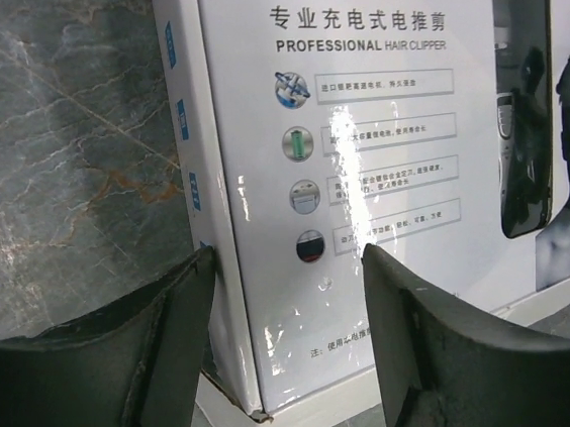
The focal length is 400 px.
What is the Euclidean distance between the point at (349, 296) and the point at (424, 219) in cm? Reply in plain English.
Between the point at (349, 296) and the point at (424, 219), the distance is 5.1 centimeters.

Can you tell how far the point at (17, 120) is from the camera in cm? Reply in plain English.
The camera is separated from the point at (17, 120) by 16.3 centimeters.

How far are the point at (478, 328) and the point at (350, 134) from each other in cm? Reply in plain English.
The direct distance between the point at (478, 328) and the point at (350, 134) works out to 10.0 centimeters.

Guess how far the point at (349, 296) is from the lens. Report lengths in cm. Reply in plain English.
From where the picture was taken, the point at (349, 296) is about 16.7 centimeters away.

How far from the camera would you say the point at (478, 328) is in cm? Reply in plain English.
Measured from the camera, the point at (478, 328) is 7.5 centimeters away.

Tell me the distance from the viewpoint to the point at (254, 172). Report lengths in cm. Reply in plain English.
The point at (254, 172) appears at a camera distance of 14.3 centimeters.

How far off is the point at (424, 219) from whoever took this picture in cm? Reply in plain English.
The depth at the point at (424, 219) is 18.1 centimeters.

